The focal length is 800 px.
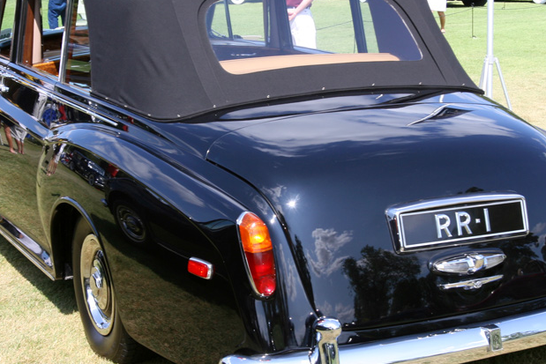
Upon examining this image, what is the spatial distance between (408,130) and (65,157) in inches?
61.4

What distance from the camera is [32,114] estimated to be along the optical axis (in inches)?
166

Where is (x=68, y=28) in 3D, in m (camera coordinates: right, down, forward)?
(-1.09, -0.82, 4.27)

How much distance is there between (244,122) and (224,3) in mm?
862

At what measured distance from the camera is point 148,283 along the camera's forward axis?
314 centimetres

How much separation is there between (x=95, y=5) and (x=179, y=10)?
0.52 meters

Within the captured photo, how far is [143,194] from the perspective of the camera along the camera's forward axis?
10.2 ft

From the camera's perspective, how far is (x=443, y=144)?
3.14 m

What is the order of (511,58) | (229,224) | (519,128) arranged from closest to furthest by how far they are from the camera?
1. (229,224)
2. (519,128)
3. (511,58)

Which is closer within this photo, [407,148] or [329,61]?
[407,148]

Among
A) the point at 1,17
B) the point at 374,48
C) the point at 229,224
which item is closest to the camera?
the point at 229,224

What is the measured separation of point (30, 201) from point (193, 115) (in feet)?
4.17

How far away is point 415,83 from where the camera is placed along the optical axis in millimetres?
3955

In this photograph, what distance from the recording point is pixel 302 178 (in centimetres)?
292

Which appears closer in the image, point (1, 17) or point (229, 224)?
point (229, 224)

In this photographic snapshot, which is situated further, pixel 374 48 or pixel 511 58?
pixel 511 58

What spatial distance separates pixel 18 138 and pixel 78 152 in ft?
2.83

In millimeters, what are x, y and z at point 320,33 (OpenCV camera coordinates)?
(262, -816, 4419)

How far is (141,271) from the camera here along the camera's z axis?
10.4 feet

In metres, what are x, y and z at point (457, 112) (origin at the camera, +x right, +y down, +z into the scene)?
(0.81, -0.31, 3.55)

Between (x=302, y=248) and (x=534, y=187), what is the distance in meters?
0.99

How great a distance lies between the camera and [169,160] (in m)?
3.20

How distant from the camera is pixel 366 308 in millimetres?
2890
